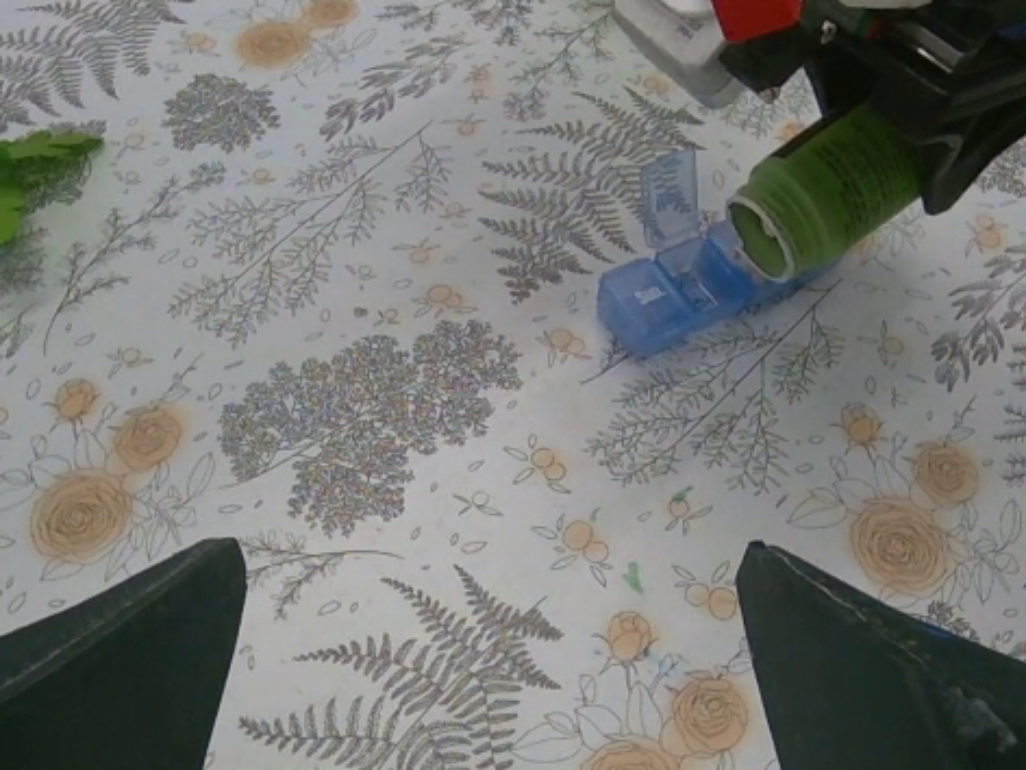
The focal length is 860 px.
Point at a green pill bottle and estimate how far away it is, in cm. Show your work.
Position in the image: (837, 179)
Endpoints: (789, 142), (857, 240)
Span in the image = √((857 − 789)² + (240 − 142)²) = 119 px
Actual span ≈ 4.6 cm
Depth = focal length × actual span / span in the image = 860 × 4.6 / 119 = 33.2 cm
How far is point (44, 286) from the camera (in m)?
0.39
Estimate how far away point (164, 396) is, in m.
0.36
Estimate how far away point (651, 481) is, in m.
0.35
